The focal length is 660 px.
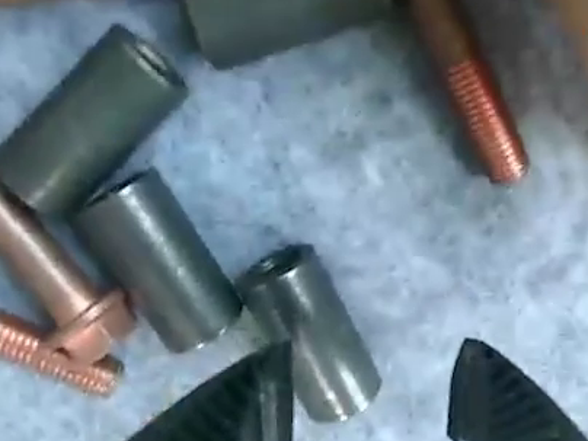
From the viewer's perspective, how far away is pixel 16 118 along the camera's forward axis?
0.127m

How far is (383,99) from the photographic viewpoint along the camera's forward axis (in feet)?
0.424

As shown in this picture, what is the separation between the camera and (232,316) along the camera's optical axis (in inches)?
5.03

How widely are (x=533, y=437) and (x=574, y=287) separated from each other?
0.197 ft

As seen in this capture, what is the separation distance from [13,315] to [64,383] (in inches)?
0.66

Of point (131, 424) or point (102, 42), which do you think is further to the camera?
point (131, 424)

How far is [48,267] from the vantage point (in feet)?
0.406

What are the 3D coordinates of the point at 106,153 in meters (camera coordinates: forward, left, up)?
(0.116, 0.031, 0.011)

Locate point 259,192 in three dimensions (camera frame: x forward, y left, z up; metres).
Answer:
(0.134, 0.007, 0.006)

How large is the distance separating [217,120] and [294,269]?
0.032 meters

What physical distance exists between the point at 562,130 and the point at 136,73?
3.31 inches

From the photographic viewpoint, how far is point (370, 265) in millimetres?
140

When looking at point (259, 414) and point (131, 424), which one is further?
point (131, 424)

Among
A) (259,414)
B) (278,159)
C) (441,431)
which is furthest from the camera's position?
(441,431)

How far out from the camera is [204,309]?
0.407 feet

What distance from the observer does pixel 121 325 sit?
0.131 metres

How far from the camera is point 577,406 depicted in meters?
0.155

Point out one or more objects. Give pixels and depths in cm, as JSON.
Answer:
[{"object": "bolt", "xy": [449, 45], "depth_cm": 12.0}]
